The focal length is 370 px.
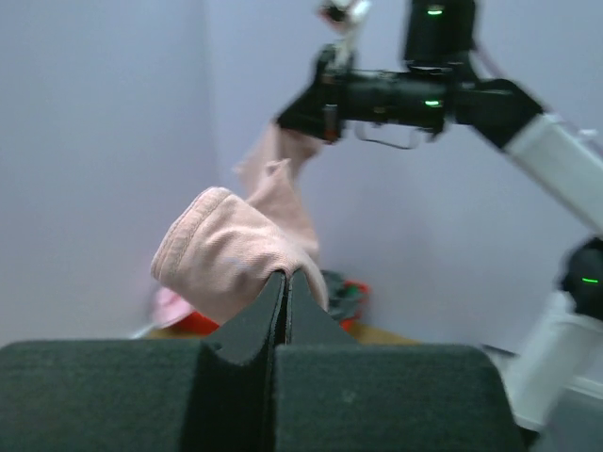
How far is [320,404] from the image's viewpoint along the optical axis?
0.030 meters

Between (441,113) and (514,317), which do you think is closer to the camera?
(441,113)

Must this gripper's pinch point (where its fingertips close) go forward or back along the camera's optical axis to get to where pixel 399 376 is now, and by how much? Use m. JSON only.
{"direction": "back", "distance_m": 0.118}

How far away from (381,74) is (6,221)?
61.7 cm

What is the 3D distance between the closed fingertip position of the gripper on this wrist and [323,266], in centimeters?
85.7

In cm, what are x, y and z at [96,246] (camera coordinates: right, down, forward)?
(-41.8, 3.2, 73.8)

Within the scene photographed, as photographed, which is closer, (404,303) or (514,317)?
(514,317)

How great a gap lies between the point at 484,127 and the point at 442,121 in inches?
1.66

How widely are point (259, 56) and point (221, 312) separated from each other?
2.774ft

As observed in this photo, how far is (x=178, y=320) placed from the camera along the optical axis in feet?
2.736

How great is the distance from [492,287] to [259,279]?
0.803 m

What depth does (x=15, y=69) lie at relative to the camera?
0.567m

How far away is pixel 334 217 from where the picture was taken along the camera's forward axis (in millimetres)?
931

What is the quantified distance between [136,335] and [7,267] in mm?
334

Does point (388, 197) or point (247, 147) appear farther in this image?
point (247, 147)

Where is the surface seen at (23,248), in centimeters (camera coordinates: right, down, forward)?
(-47.7, 3.0, 61.9)

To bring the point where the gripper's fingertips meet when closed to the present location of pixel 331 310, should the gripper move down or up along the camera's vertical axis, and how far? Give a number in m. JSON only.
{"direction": "down", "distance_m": 0.163}

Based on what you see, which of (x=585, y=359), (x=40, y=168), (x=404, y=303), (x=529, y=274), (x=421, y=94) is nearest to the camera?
(x=421, y=94)

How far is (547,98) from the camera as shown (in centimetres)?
66.2

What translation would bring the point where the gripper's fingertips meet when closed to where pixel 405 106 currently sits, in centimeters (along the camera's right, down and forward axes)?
(11.5, -15.1, 24.4)

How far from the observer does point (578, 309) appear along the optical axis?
17.10 inches

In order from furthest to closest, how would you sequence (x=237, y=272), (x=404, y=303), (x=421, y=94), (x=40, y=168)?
(x=404, y=303)
(x=40, y=168)
(x=421, y=94)
(x=237, y=272)

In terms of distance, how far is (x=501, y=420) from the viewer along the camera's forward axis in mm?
29

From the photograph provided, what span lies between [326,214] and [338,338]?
2.833ft

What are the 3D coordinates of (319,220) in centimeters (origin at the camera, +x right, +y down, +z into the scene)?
(4.1, -2.5, 95.5)

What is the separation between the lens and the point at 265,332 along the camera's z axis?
0.273ft

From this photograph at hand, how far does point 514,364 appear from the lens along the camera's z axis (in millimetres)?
516
